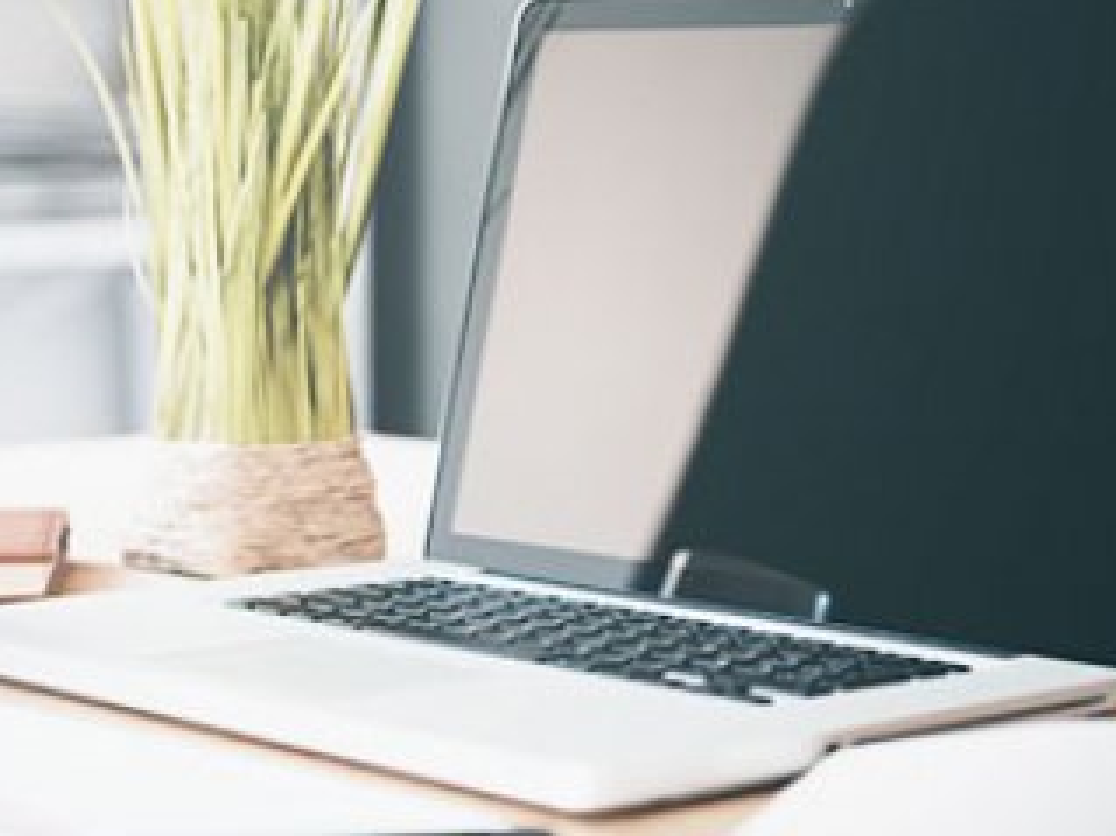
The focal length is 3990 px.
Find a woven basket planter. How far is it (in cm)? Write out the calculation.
Location: (257, 508)
Endpoints: (134, 519), (376, 501)
Apparent span = √((376 − 134)² + (519 − 501)²) = 243 px
True span ≈ 10.1 cm
Depth = focal length × true span / apparent span = 3990 × 10.1 / 243 = 165.8 cm
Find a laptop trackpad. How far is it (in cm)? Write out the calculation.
Location: (313, 669)
Endpoints: (152, 659), (484, 676)
Apparent span = √((484 − 152)² + (676 − 659)²) = 332 px
True span ≈ 11.3 cm
Depth = focal length × true span / apparent span = 3990 × 11.3 / 332 = 135.8 cm
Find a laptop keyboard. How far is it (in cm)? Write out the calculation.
Location: (599, 641)
Endpoints: (243, 599), (963, 669)
Apparent span = √((963 − 243)² + (669 − 599)²) = 723 px
True span ≈ 25.4 cm
Depth = focal length × true span / apparent span = 3990 × 25.4 / 723 = 140.2 cm
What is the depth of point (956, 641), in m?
1.407
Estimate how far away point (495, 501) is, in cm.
159.3
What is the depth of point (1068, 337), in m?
1.411
